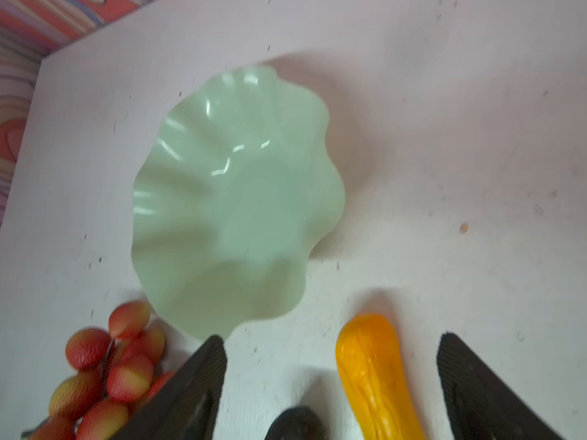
Is the yellow ribbed fruit at x=371, y=369 left or right of the robot hand?
Answer: Right
How far from the camera would you say the yellow ribbed fruit at x=371, y=369 is? Give it in centimeters.
Answer: 18.9 cm
To aim the TCP right at the yellow ribbed fruit at x=371, y=369, is that up or down in the image?
Answer: Down
